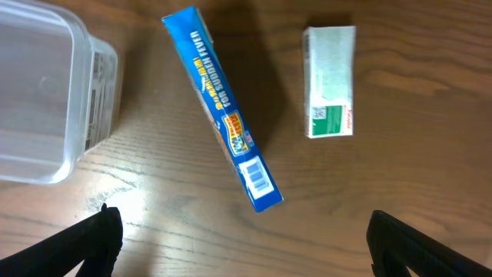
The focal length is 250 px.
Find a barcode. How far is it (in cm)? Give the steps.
Position in the image: (257, 179)
Endpoints: (248, 160), (264, 195)
Size in the image = sqrt((264 - 248)^2 + (195 - 160)^2) = 38 px
Real size: about 3.3 cm
Distance from the camera = focal length * real size / size in the image = 250 * 3.3 / 38 = 21.7 cm
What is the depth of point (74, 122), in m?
0.189
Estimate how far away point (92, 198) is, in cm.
29.8
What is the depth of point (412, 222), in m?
0.355
